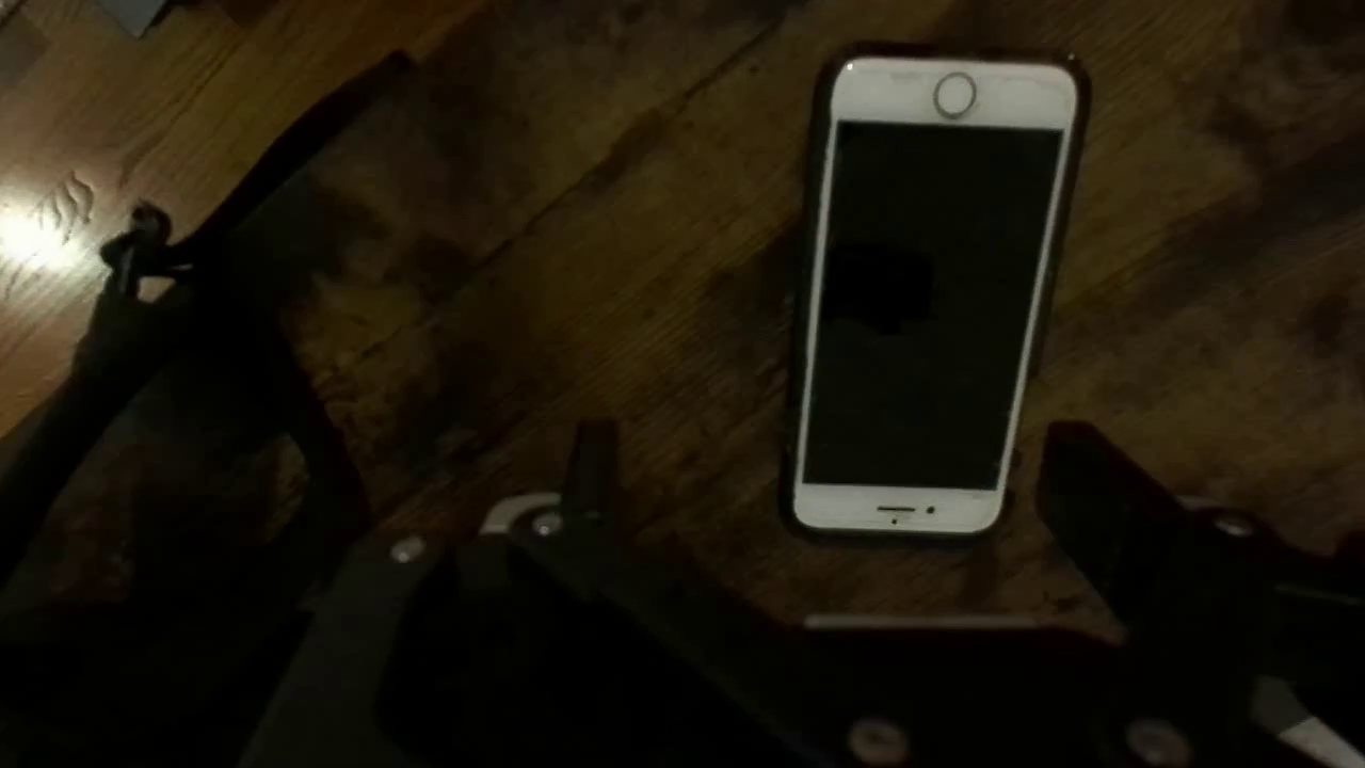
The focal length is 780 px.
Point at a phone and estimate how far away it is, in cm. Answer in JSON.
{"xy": [945, 134], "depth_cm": 20.6}
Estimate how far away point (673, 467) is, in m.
0.246
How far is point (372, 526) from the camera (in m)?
0.253
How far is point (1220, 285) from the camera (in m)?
0.227
